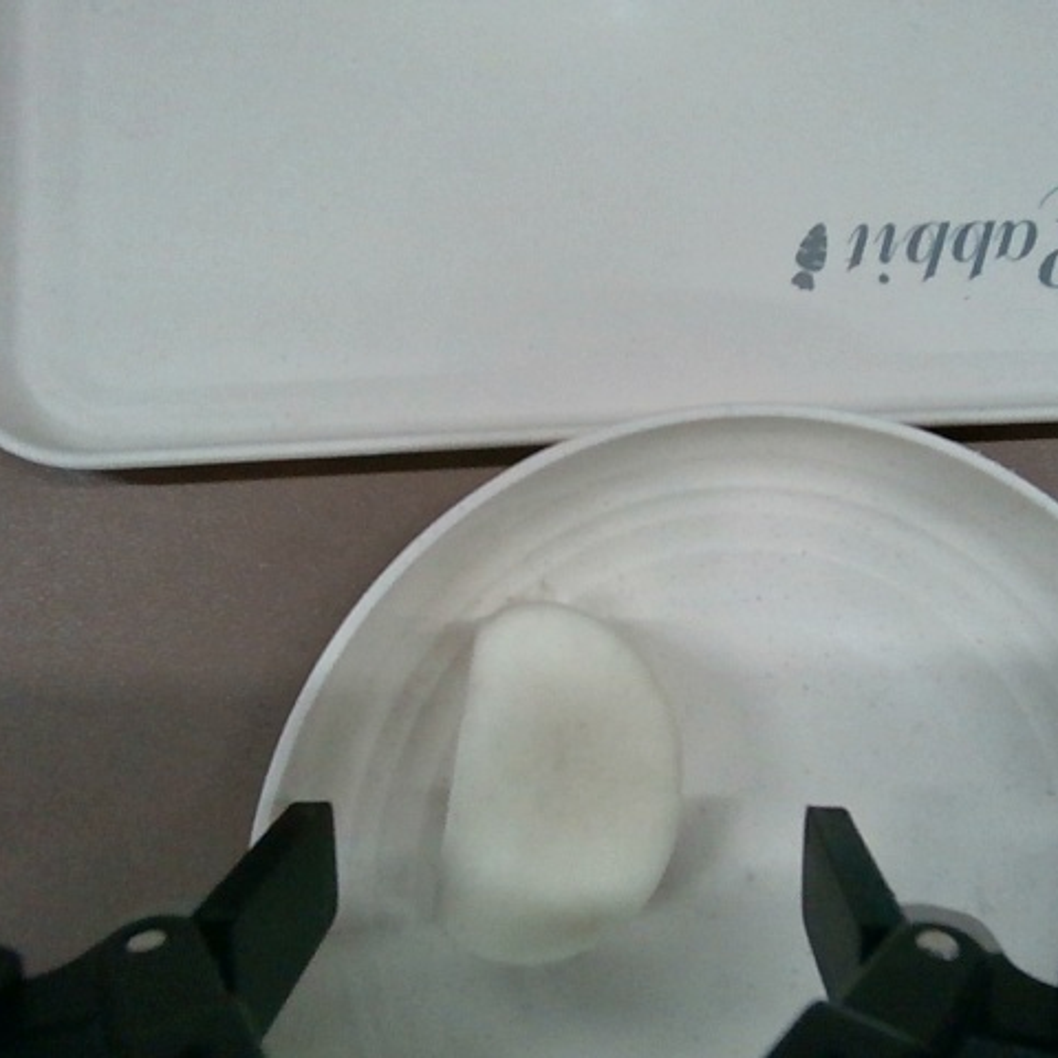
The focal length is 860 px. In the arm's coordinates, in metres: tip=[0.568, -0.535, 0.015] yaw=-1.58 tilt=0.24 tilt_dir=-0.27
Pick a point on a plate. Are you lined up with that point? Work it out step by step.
Plate: at (968, 664)
Spot straight below the gripper: (568, 861)
Error right in the image ≈ 0.087 m
Error up in the image ≈ 0.036 m
Image right, in the arm's axes = (cos(yaw), sin(yaw)) = (cos(-1.58), sin(-1.58)) = (-0.009, -1.000)
Image up, in the arm's axes = (-sin(yaw), cos(yaw)) = (1.000, -0.009)
Move = error right × image right + error up × image up = 0.087 × (-0.009, -1.000) + 0.036 × (1.000, -0.009) = (0.035, -0.087) m
Target = tip + move = (0.568, -0.535) + (0.035, -0.087) = (0.603, -0.622) m
Length of the move = √(0.035² + (-0.087)²) = 0.094 m
Lined up (within 0.02 m)? 0.094 ≥ 0.02, so no
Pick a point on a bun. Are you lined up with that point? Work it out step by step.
Bun: at (560, 772)
Spot straight below the gripper: (568, 861)
Error right in the image ≈ -0.001 m
Error up in the image ≈ 0.018 m
Image right, in the arm's axes = (cos(yaw), sin(yaw)) = (cos(-1.58), sin(-1.58)) = (-0.009, -1.000)
Image up, in the arm's axes = (-sin(yaw), cos(yaw)) = (1.000, -0.009)
Move = error right × image right + error up × image up = -0.001 × (-0.009, -1.000) + 0.018 × (1.000, -0.009) = (0.018, 0.001) m
Target = tip + move = (0.568, -0.535) + (0.018, 0.001) = (0.586, -0.534) m
Length of the move = √(0.018² + 0.001²) = 0.018 m
Lined up (within 0.02 m)? 0.018 < 0.02, so yes
